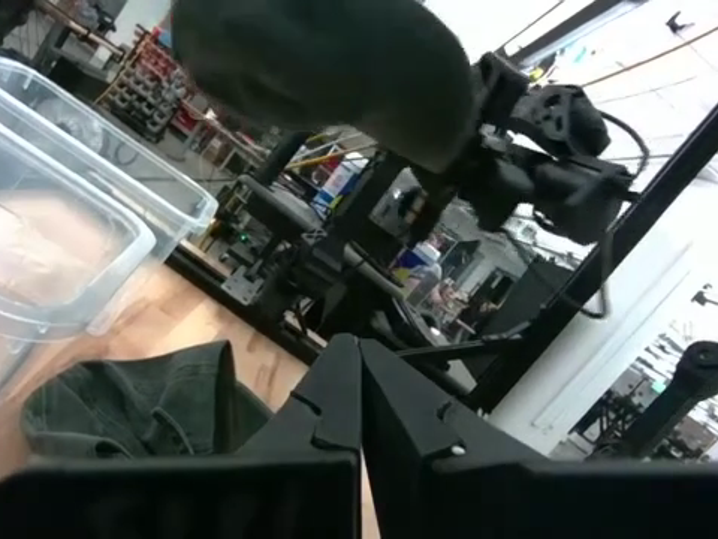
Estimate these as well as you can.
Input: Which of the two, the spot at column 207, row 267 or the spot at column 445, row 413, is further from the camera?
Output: spot at column 207, row 267
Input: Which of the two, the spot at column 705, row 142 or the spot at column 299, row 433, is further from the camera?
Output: spot at column 705, row 142
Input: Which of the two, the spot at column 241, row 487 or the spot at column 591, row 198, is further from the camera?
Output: spot at column 591, row 198
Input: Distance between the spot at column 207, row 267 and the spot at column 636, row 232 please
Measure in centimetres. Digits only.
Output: 68.7
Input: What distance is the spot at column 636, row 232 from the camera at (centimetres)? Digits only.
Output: 78.3
